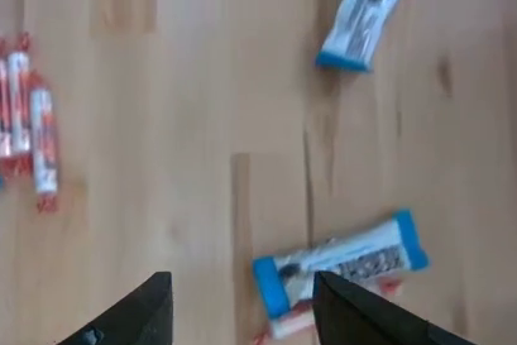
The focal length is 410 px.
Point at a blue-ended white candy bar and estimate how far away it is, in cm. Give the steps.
Location: (367, 257)
Edge pixels: (261, 290), (417, 237)
Span in pixels = sqrt((417 - 261)^2 + (290 - 237)^2) = 165 px
Real span ≈ 9.2 cm
Distance from the camera = focal length * real span / span in pixels = 410 * 9.2 / 165 = 22.9 cm
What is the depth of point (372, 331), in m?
0.077
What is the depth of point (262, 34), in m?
0.249
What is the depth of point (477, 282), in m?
0.230
